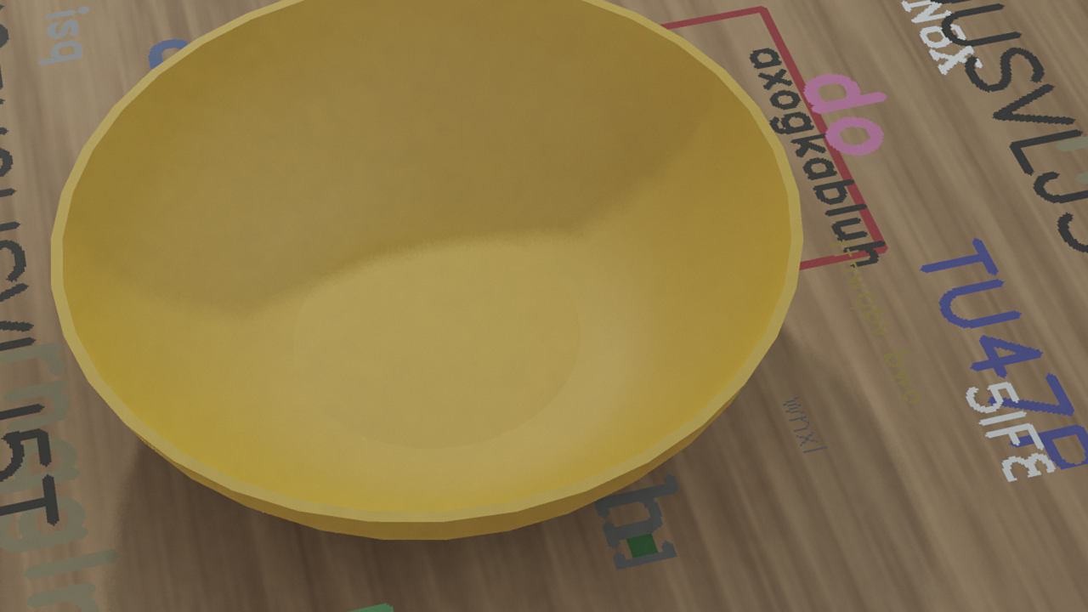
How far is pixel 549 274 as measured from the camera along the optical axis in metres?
0.588

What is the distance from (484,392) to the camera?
0.560m

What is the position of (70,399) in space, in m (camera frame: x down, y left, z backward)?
(0.026, 0.129, -0.566)

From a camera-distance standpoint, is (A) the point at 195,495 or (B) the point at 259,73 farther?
(B) the point at 259,73

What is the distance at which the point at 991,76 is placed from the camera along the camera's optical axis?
64.6cm

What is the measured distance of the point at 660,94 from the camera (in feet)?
1.933

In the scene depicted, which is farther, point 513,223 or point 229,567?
point 513,223

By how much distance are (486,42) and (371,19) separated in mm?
34

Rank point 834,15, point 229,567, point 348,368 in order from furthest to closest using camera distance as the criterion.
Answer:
point 834,15
point 348,368
point 229,567

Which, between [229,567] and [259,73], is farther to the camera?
[259,73]

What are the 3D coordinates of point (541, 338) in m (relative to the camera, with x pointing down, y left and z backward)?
(0.009, 0.001, -0.572)

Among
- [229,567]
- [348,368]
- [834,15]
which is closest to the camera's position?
[229,567]

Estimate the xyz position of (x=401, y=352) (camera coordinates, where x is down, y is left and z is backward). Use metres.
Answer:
(0.013, 0.039, -0.570)

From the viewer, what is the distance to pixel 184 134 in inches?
23.00

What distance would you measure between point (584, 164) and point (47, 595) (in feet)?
0.636

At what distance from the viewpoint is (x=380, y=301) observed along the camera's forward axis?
0.582 m

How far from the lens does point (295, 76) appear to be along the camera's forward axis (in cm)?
60.2

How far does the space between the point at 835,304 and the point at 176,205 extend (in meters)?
0.187

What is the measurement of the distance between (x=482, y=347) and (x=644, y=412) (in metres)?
0.054

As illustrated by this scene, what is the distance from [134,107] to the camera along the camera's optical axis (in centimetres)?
56.9

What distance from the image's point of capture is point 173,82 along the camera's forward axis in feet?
1.901

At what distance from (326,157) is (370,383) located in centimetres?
7.9

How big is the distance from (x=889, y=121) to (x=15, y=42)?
0.276m
